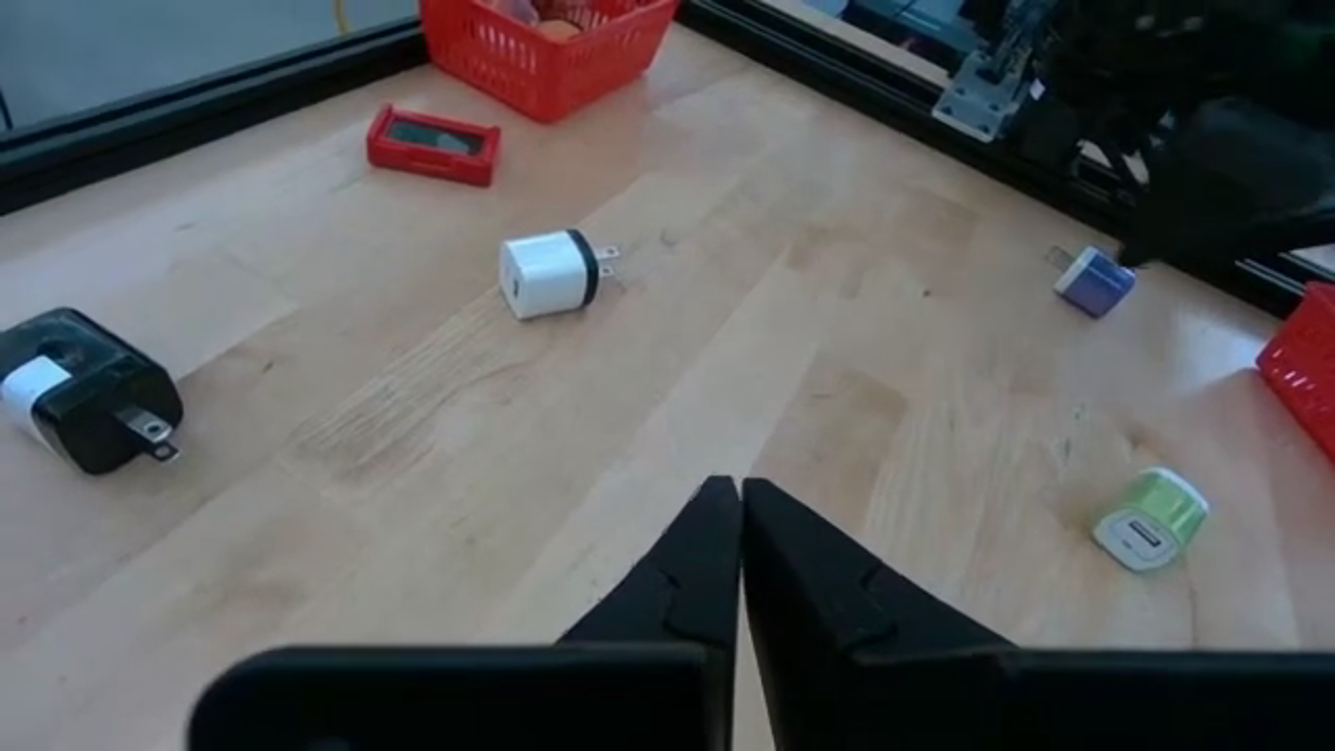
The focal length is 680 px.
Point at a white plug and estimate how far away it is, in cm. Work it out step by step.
Pixel: (553, 268)
Endpoints: (553, 234), (566, 310)
Size in the image = √((566 − 553)² + (310 − 234)²) = 77 px
Real size ≈ 3.3 cm
Distance from the camera = focal length × real size / size in the image = 680 × 3.3 / 77 = 29.1 cm
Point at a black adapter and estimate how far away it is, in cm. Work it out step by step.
Pixel: (90, 397)
Endpoints: (53, 448), (124, 340)
Size in the image = √((124 − 53)² + (448 − 340)²) = 129 px
Real size ≈ 3.5 cm
Distance from the camera = focal length × real size / size in the image = 680 × 3.5 / 129 = 18.4 cm
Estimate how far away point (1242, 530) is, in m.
0.32
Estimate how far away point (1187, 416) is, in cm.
37.0
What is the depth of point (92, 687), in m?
0.17
